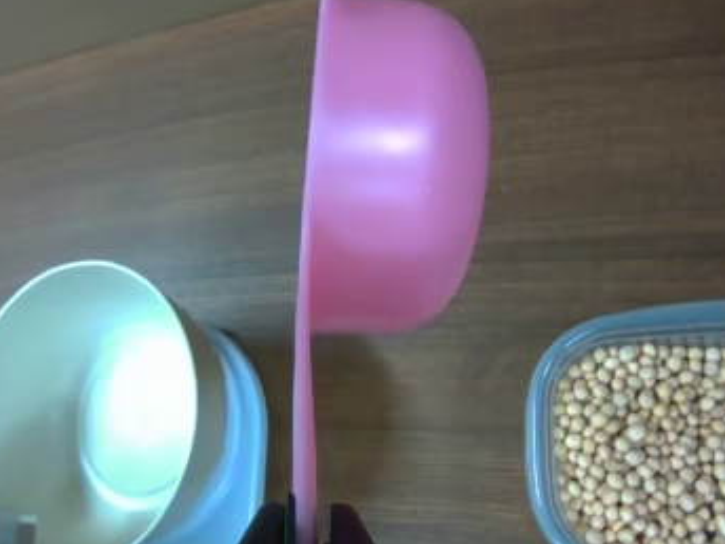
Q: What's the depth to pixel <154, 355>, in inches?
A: About 16.3 in from the camera.
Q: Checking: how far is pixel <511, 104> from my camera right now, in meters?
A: The depth is 0.443 m.
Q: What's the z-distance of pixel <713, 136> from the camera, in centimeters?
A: 39.5 cm.
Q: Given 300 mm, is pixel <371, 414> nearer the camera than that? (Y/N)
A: N.
